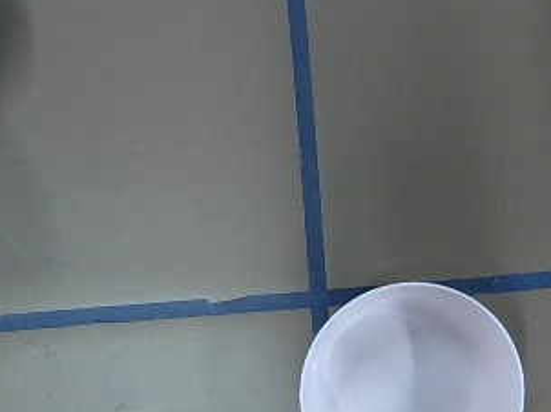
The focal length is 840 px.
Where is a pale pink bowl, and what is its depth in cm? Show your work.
Pixel: (413, 392)
Opposite edges: (300, 393), (524, 393)
Span in the image = 524 - 300 = 224 px
Physical span ≈ 12.1 cm
Distance from the camera = focal length × physical span / span in the image = 840 × 12.1 / 224 = 45.4 cm
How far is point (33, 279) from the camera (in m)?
0.484
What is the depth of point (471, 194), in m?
0.477
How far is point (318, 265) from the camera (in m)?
0.482
